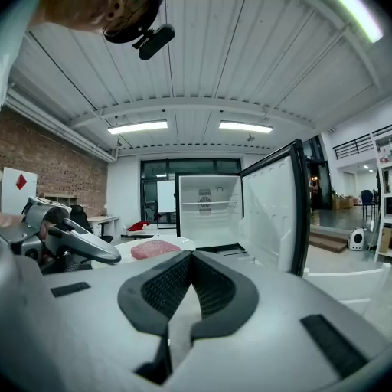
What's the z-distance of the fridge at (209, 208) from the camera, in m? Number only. 0.870
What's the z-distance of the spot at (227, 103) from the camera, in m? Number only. 1.695
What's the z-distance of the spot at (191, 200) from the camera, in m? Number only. 0.855
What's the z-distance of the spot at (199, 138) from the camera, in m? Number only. 3.155
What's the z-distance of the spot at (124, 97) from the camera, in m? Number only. 1.409
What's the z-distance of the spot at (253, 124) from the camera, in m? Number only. 1.948
